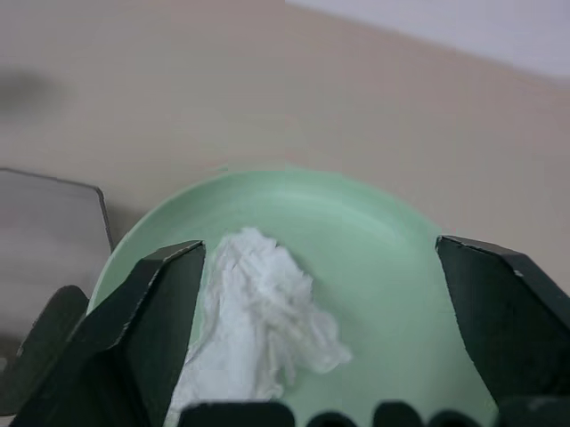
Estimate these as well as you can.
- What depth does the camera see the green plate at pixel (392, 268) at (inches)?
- 8.3 inches from the camera.
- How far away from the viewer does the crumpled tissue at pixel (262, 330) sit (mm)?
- The depth is 166 millimeters.
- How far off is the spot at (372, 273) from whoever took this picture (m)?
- Approximately 0.211 meters.
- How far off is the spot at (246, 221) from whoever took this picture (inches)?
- About 8.5 inches from the camera.
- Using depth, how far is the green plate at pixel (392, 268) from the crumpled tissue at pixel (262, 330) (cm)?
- My estimate is 9.2 centimeters.
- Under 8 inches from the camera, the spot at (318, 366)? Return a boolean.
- true
